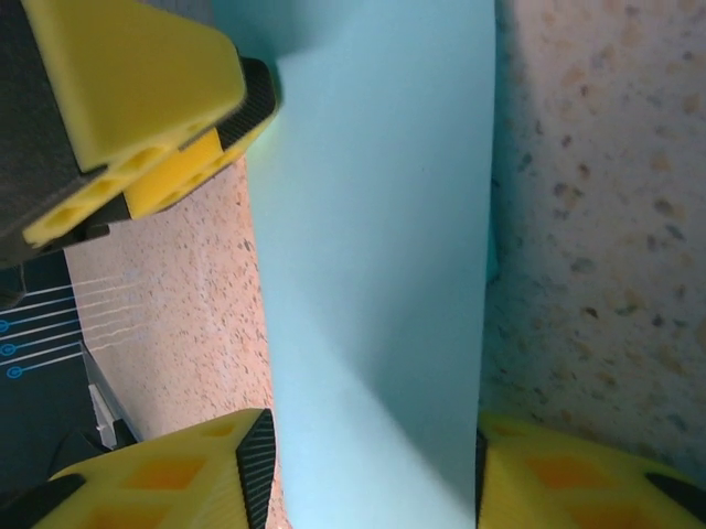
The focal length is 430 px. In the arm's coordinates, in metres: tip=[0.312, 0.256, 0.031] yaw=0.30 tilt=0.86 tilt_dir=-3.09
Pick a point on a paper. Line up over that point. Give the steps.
Paper: pixel (375, 220)
Where the gripper would land: (422, 394)
Offset right in the image ~ -0.016 m
Offset up in the image ~ 0.040 m
Image right, in the arm's axes = (cos(yaw), sin(yaw)) = (cos(0.30), sin(0.30)) = (0.955, 0.296)
Image up, in the arm's axes = (-sin(yaw), cos(yaw)) = (-0.296, 0.955)
Move = offset right * image right + offset up * image up = -0.016 * (0.955, 0.296) + 0.040 * (-0.296, 0.955) = (-0.027, 0.033) m
Target = tip + move = (0.312, 0.256) + (-0.027, 0.033) = (0.285, 0.289) m
Length of the move = sqrt((-0.027)**2 + 0.033**2) = 0.043 m
Lined up before moving (within 0.02 m)? 0.043 >= 0.02, so no
